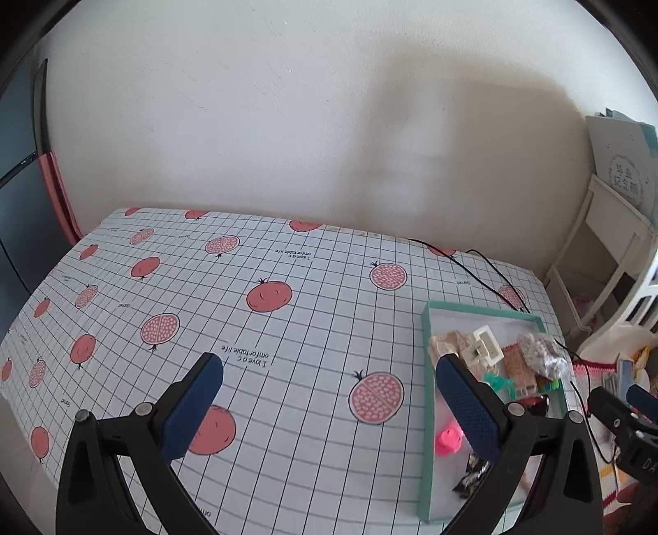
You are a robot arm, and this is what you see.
### I want to know how far pixel (145, 192) is from pixel (304, 482).
(A) 58.1 cm
(B) 37.5 cm
(C) 90.2 cm
(D) 24.2 cm
C

### depth of pixel (434, 90)
(A) 55.2 cm
(B) 12.5 cm
(C) 20.5 cm
(D) 33.7 cm
D

### Pixel (392, 217) nearer to the lens than pixel (304, 482)?
(A) No
(B) Yes
A

### which is deeper pixel (181, 288) or pixel (205, 205)
(A) pixel (181, 288)
(B) pixel (205, 205)
B

### how about pixel (176, 198), is it farther than 100 cm from the camera
(A) No
(B) Yes
A

### What's the camera's distance to pixel (145, 192)?
(A) 36.1 cm
(B) 65.0 cm
(C) 11.1 cm
(D) 20.0 cm
B

